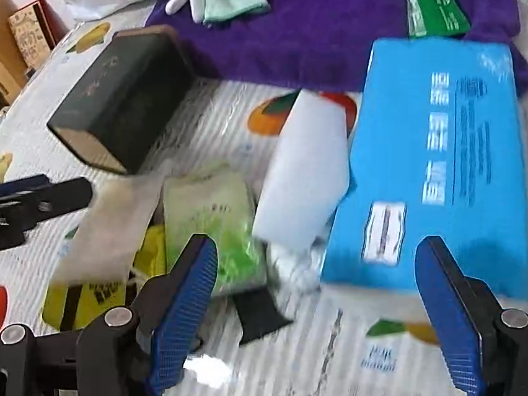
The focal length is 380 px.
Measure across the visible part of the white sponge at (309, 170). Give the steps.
Real size ≈ 8.7 cm
Edges: (283, 248), (334, 101)
Apparent size = √((334 - 283)² + (248 - 101)²) = 156 px
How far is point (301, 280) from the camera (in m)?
0.191
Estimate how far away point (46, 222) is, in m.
0.273
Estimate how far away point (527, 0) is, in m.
0.318
